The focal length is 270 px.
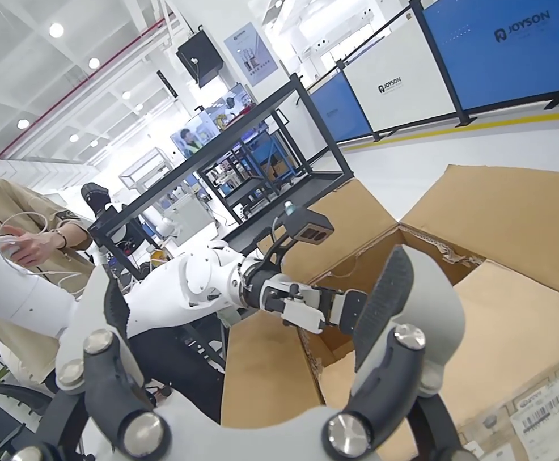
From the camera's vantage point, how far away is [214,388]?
3.264 feet

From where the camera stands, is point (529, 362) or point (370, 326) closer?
point (370, 326)

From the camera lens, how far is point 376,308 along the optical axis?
0.314ft

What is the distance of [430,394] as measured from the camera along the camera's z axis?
0.075 meters

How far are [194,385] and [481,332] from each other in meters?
0.976

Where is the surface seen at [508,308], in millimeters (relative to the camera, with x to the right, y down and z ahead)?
(213, 74, 259)

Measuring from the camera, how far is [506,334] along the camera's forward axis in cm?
24.1

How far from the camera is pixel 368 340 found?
0.089 meters

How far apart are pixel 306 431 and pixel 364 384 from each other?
1.8cm

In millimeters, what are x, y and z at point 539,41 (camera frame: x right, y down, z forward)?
(1712, -1237, 1725)

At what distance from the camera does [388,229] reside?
47.6 centimetres

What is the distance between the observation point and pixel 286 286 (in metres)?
0.326

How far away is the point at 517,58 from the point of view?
191.7cm

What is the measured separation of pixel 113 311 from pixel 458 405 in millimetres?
263

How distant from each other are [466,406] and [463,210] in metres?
0.248

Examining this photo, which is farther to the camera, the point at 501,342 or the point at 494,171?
the point at 494,171

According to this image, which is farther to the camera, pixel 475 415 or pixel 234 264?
pixel 234 264

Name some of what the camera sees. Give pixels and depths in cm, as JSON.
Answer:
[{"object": "box", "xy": [517, 334], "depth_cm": 23.5}]
